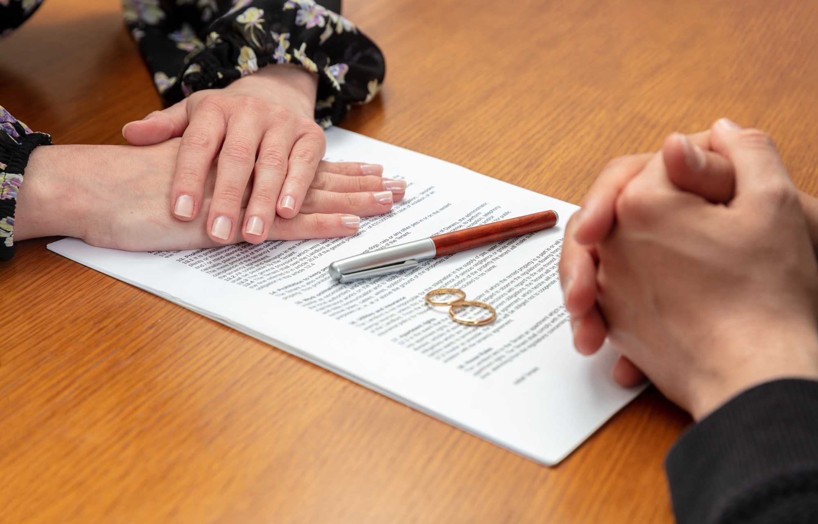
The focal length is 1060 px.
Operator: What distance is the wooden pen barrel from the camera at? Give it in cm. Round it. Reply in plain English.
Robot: The camera is 54 centimeters from the wooden pen barrel.
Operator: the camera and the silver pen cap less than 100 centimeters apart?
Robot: yes
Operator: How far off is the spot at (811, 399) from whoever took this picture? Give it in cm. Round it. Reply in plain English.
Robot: About 39 centimeters.
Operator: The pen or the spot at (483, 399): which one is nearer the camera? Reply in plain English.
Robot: The spot at (483, 399), I think.
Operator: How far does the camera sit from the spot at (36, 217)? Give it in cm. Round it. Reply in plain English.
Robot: Close to 54 centimeters.
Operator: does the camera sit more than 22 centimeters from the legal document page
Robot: yes
